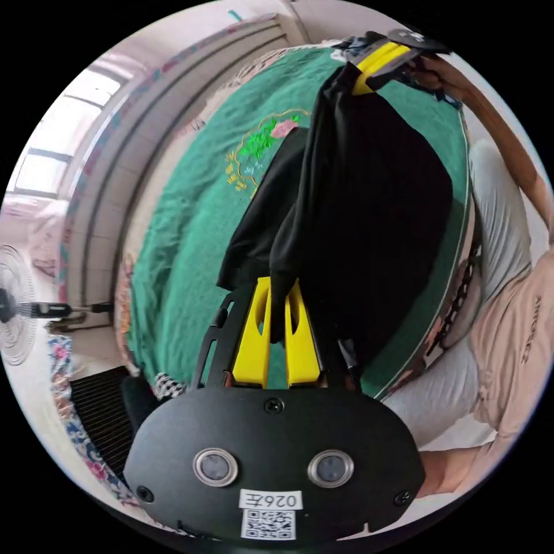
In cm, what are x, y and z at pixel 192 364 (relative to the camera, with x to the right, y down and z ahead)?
(-27.2, 25.5, 42.8)

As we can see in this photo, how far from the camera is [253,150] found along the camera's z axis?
0.350 meters

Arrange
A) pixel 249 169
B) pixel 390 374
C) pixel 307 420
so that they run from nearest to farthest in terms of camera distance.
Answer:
pixel 307 420 < pixel 390 374 < pixel 249 169

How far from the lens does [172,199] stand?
17.28 inches

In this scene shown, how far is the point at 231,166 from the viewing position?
0.374 m

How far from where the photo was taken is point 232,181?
37.3cm

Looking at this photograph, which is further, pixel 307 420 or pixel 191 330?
pixel 191 330

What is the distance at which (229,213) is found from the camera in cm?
37.4

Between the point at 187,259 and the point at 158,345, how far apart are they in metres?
0.381

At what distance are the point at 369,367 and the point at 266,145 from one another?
0.576 m

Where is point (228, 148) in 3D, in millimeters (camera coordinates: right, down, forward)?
(-152, -405, 377)

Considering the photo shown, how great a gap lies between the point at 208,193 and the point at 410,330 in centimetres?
59.8

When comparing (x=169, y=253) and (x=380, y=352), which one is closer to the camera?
(x=380, y=352)

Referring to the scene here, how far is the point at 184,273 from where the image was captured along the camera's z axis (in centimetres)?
43.0

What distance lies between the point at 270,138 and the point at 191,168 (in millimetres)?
278

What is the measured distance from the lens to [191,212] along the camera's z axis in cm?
42.4

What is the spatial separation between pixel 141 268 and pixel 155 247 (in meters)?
0.131

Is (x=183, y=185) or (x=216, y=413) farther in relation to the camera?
(x=183, y=185)

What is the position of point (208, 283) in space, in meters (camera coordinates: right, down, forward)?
(-0.181, 0.002, 0.393)

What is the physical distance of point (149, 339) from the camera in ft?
1.694

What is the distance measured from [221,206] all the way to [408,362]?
0.568 m

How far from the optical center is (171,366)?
47.0 centimetres

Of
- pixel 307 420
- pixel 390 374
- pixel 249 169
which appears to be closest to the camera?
pixel 307 420
